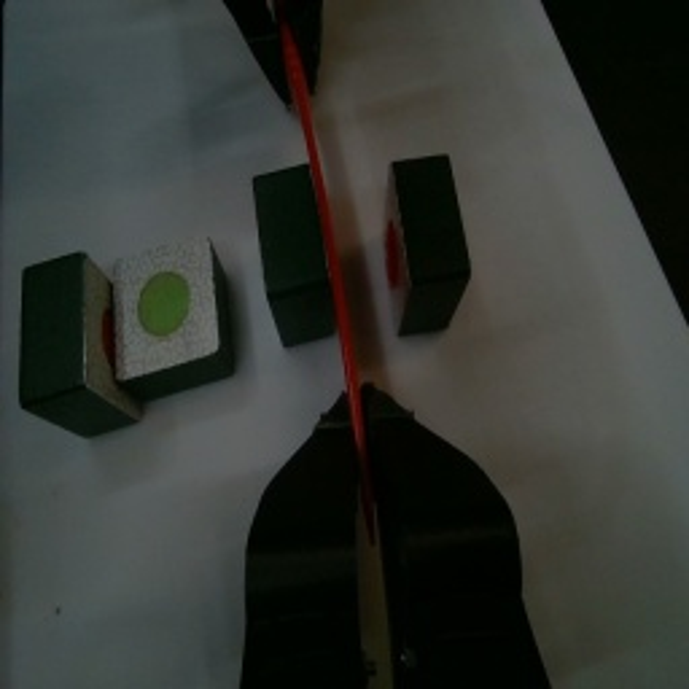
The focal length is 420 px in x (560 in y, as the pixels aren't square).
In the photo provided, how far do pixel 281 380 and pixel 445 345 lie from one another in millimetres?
63

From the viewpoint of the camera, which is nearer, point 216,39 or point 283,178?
point 283,178

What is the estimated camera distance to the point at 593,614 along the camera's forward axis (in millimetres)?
133

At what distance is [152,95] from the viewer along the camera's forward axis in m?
0.195

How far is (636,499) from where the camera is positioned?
0.464 feet

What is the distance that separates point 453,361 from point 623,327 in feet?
0.219

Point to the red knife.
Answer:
(327, 219)

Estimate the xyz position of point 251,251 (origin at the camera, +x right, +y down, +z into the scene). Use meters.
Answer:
(-0.039, -0.029, 0.171)

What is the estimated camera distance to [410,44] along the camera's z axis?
0.653ft

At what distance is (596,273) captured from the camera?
0.540ft

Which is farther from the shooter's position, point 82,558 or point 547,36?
point 547,36

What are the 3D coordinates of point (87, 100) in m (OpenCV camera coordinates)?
(-0.124, -0.088, 0.197)

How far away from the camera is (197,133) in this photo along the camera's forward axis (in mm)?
188

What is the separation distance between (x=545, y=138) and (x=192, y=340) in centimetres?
16.1

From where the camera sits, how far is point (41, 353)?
0.406 ft

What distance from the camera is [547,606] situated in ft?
0.443

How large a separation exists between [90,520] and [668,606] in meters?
0.196
